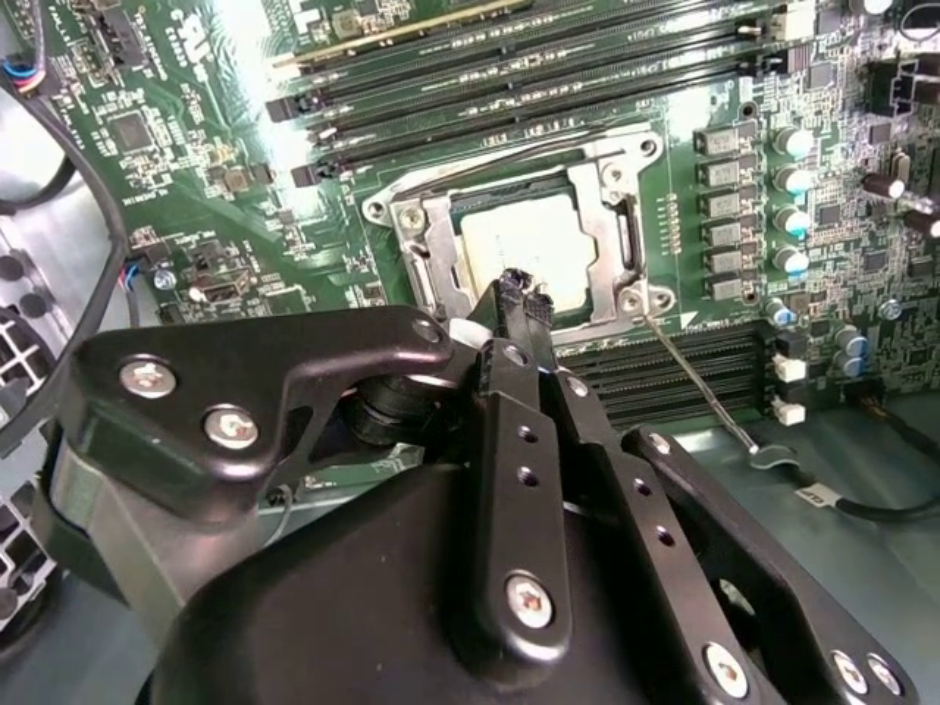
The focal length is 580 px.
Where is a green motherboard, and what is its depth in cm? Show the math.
Pixel: (664, 157)
Endpoints: (125, 212), (928, 212)
Size in the image = 928 − 125 = 803 px
True size ≈ 27.9 cm
Distance = focal length × true size / size in the image = 580 × 27.9 / 803 = 20.2 cm
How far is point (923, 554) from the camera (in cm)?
17.6
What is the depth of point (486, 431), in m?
0.092
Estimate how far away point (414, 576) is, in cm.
6.9
